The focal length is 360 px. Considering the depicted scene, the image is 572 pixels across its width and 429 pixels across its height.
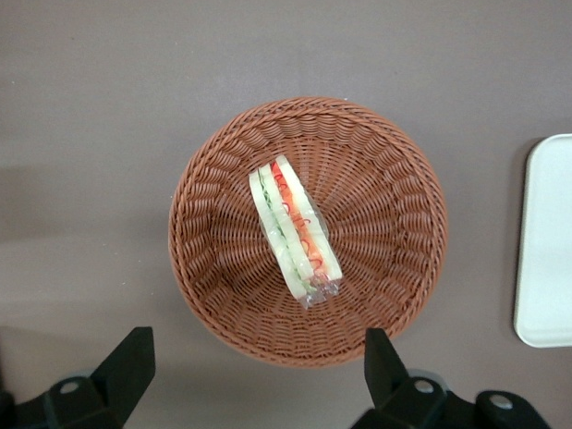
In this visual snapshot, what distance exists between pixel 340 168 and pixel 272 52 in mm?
147

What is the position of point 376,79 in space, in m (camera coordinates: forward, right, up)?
(0.398, 0.101, 0.150)

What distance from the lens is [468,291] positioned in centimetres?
44.5

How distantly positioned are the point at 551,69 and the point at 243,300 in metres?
0.438

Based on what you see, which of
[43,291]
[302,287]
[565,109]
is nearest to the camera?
[302,287]

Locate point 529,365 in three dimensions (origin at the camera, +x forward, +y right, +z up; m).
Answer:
(0.465, 0.322, -0.199)

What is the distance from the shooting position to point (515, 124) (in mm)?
408

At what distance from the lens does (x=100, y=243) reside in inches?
16.91

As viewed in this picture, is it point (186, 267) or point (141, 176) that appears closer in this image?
point (186, 267)

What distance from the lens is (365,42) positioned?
1.284ft

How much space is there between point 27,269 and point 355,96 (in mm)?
441

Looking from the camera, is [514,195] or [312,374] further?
[312,374]

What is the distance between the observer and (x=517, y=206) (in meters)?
0.426

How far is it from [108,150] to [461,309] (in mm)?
469

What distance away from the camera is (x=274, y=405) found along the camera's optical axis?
0.472 m

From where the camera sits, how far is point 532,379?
46.9 cm

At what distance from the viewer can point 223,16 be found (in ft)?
1.264

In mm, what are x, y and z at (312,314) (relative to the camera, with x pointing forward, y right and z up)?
(435, 33, -122)

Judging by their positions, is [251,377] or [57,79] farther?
[251,377]

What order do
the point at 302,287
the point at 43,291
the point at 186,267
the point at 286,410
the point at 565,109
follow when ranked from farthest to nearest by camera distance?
the point at 286,410
the point at 43,291
the point at 565,109
the point at 186,267
the point at 302,287

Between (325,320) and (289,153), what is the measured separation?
203 mm

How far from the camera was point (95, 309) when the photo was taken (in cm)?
44.5

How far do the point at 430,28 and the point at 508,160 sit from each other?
0.577ft
